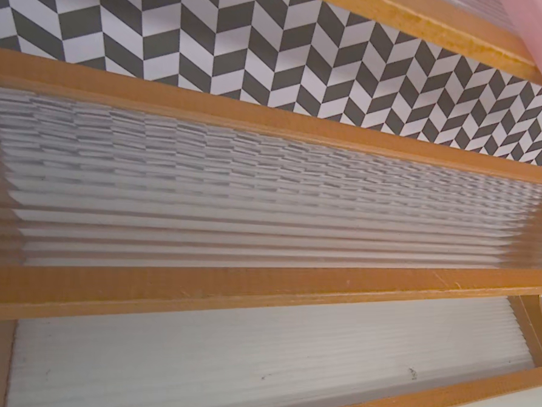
1. How far back from the spot at [304, 45] is the spot at [439, 135] along the optical axis?
A) 5.2 centimeters B) 8.7 centimeters C) 1.8 centimeters D) 3.1 centimeters
B
2. How far back from the spot at [214, 168] is the spot at [328, 96] along the optical axis?
A) 12.1 centimeters B) 17.2 centimeters C) 8.4 centimeters
B
3. How far back from the spot at [144, 188] is the spot at [390, 68] along the optical axis?
A) 26.4 centimeters B) 10.9 centimeters C) 41.1 centimeters D) 16.9 centimeters
D
4. Guess how far the spot at [4, 242] is from the lens.
A) 22.4 centimeters B) 48.3 centimeters C) 104.1 centimeters D) 10.4 centimeters
A
5. What distance is there between the spot at [304, 45] and the spot at [390, 68]?
A) 4.1 centimeters B) 8.9 centimeters C) 19.7 centimeters
B
6. What is the Euclidean distance between the spot at [144, 188] and the spot at [439, 135]?
A) 36.9 centimeters B) 70.3 centimeters
A
7. how far is the spot at [328, 96] from the spot at [4, 242] in real life
A) 58.2 centimeters B) 30.7 centimeters
B
